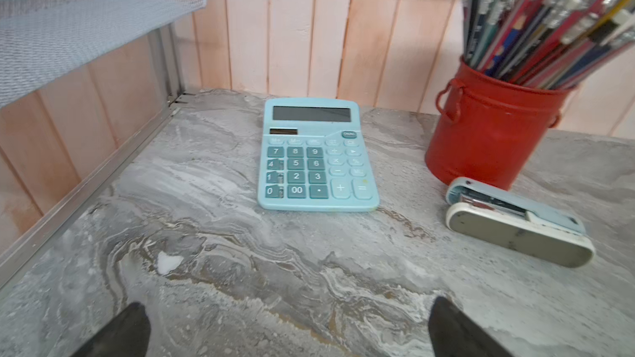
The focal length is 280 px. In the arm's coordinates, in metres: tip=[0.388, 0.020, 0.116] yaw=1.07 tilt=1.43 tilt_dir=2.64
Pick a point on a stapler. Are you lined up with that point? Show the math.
Stapler: pixel (518, 221)
Going straight down, the gripper lands: below the image
Offset right in the image: about 0.188 m
Offset up in the image: about 0.110 m
Image right, in the arm's axes = (cos(yaw), sin(yaw)) = (cos(1.07), sin(1.07)) = (0.480, 0.877)
Image up, in the arm's axes = (-sin(yaw), cos(yaw)) = (-0.877, 0.480)
Move = offset right * image right + offset up * image up = 0.188 * (0.480, 0.877) + 0.110 * (-0.877, 0.480) = (-0.006, 0.218) m
Goal = tip + move = (0.388, 0.020) + (-0.006, 0.218) = (0.382, 0.238) m
Distance to move = sqrt((-0.006)^2 + 0.218^2) = 0.218 m
Lined up (within 0.02 m)? 0.218 >= 0.02, so no
